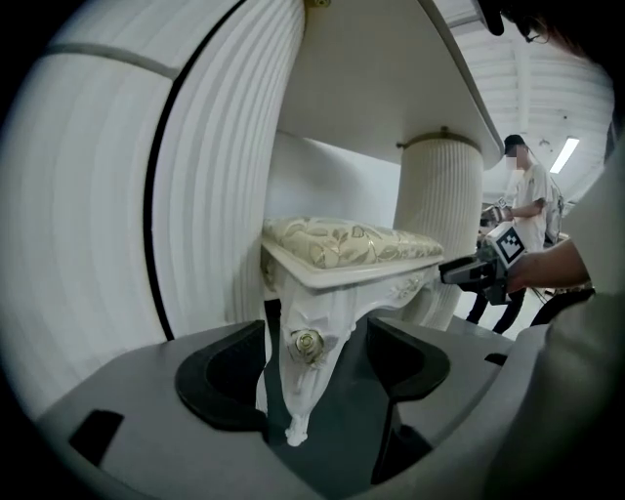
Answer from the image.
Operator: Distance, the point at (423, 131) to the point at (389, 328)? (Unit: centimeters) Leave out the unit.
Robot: 52.6
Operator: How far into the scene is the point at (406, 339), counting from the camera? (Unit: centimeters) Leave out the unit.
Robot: 5.2
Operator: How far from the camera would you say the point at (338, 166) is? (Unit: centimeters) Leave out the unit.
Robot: 59.6
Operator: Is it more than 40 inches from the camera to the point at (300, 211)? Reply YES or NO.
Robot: NO
